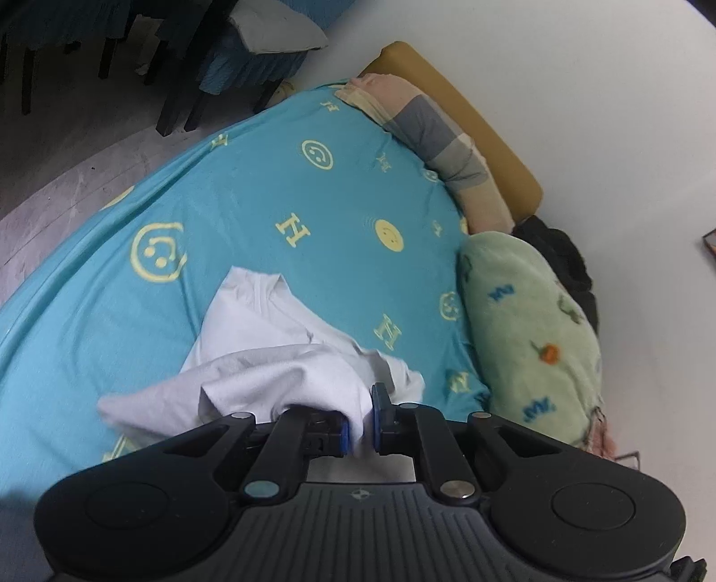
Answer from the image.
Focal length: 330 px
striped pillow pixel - <430, 134>
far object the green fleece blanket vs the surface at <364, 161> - the surface at <364, 161>
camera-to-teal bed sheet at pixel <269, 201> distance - 44.1 cm
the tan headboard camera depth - 102.5 cm
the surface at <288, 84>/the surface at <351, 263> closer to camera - the surface at <351, 263>
